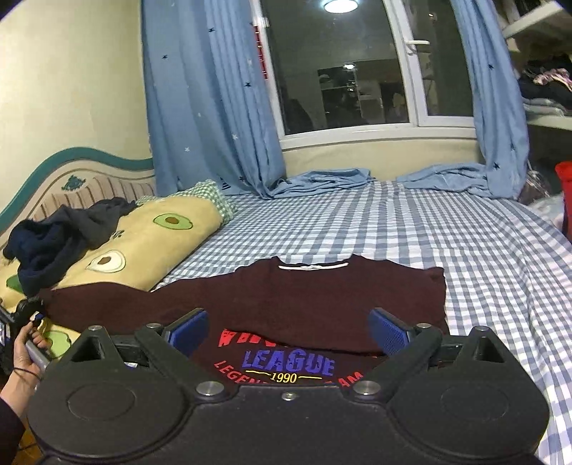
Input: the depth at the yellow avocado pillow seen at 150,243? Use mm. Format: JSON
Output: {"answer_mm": 764}
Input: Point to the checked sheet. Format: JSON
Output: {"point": [358, 229]}
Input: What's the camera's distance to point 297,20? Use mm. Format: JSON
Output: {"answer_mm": 1230}
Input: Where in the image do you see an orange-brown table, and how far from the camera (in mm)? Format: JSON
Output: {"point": null, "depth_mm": null}
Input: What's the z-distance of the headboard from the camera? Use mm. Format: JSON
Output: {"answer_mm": 1052}
